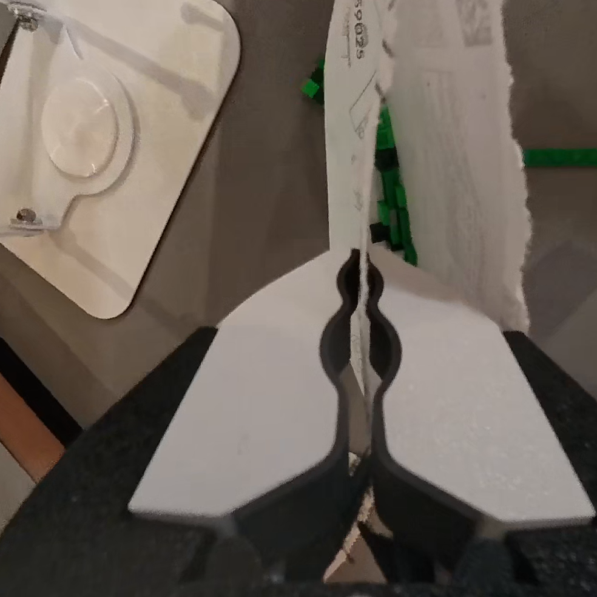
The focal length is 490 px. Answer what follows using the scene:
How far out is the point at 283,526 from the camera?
0.229 ft

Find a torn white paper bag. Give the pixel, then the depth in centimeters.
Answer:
[440,59], 9.4 centimeters

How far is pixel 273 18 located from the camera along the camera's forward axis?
0.285 meters

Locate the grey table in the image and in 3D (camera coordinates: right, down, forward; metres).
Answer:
[592,270], at (0.151, -0.014, 0.231)

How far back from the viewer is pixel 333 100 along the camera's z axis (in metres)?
0.138

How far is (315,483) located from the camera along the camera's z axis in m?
0.070

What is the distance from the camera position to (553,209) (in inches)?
9.25

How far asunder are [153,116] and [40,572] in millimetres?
310

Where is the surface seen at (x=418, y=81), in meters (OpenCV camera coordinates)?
(0.027, -0.047, 0.103)

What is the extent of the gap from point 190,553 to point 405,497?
2.9cm

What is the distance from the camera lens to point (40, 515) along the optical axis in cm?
6.9

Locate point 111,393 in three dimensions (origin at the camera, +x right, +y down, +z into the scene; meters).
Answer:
(-0.133, 0.069, 0.382)

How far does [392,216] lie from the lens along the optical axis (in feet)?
0.861

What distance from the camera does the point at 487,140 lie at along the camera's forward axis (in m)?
0.091
